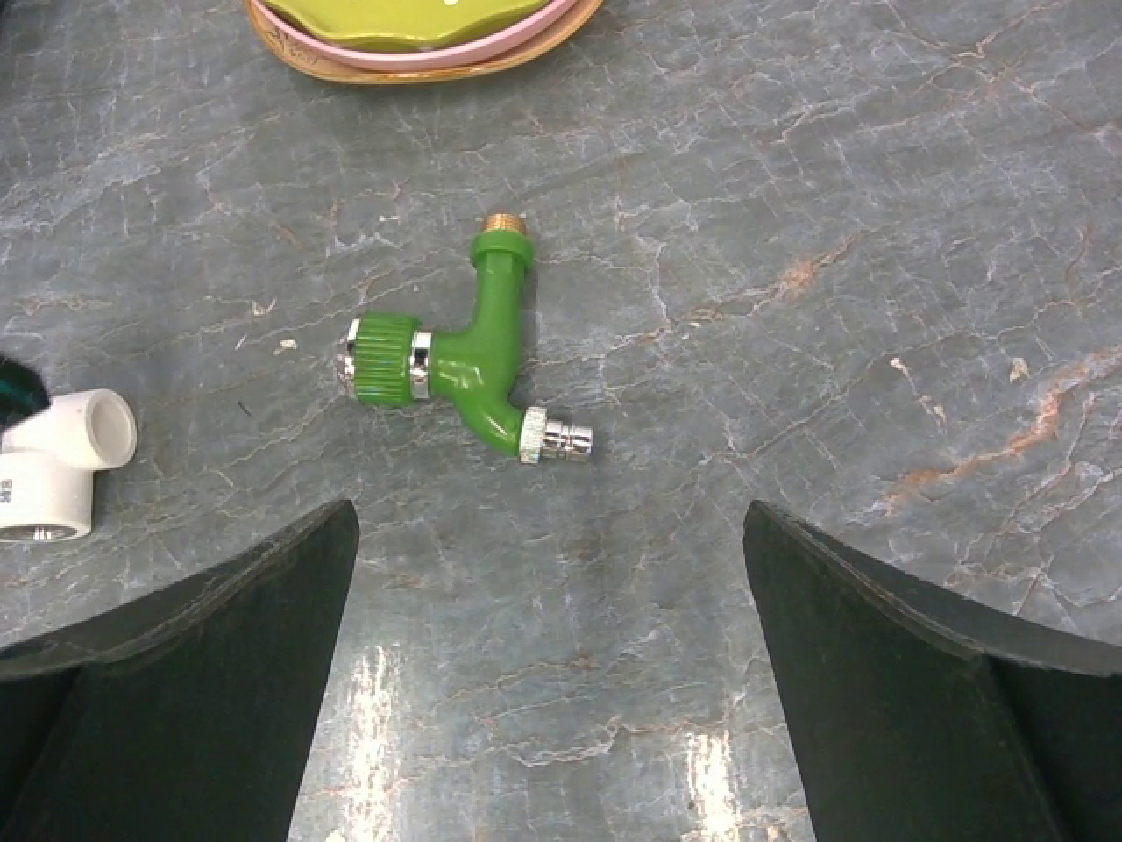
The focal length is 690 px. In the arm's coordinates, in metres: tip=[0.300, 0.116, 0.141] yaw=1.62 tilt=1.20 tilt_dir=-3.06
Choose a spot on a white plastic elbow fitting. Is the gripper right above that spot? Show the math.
White plastic elbow fitting: pixel (53, 451)
Where the gripper would land: (587, 582)
Gap right in the picture ≈ -0.209 m
Gap up in the picture ≈ 0.051 m
Picture right, in the arm's axes = (cos(yaw), sin(yaw)) = (cos(1.62), sin(1.62)) = (-0.049, 0.999)
Picture up, in the arm's axes = (-sin(yaw), cos(yaw)) = (-0.999, -0.049)
Move = gap right * picture right + gap up * picture up = -0.209 * (-0.049, 0.999) + 0.051 * (-0.999, -0.049) = (-0.041, -0.211) m
Goal = tip + move = (0.300, 0.116) + (-0.041, -0.211) = (0.259, -0.095) m
Length of the move = sqrt((-0.041)^2 + (-0.211)^2) = 0.215 m
Lined up (within 0.02 m)? 0.215 >= 0.02, so no
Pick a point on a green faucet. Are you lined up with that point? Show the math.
Green faucet: pixel (398, 363)
Where the gripper would land: (587, 582)
Gap right in the picture ≈ -0.069 m
Gap up in the picture ≈ 0.080 m
Picture right, in the arm's axes = (cos(yaw), sin(yaw)) = (cos(1.62), sin(1.62)) = (-0.049, 0.999)
Picture up, in the arm's axes = (-sin(yaw), cos(yaw)) = (-0.999, -0.049)
Move = gap right * picture right + gap up * picture up = -0.069 * (-0.049, 0.999) + 0.080 * (-0.999, -0.049) = (-0.077, -0.073) m
Goal = tip + move = (0.300, 0.116) + (-0.077, -0.073) = (0.223, 0.043) m
Length of the move = sqrt((-0.077)^2 + (-0.073)^2) = 0.106 m
Lined up (within 0.02 m)? 0.106 >= 0.02, so no
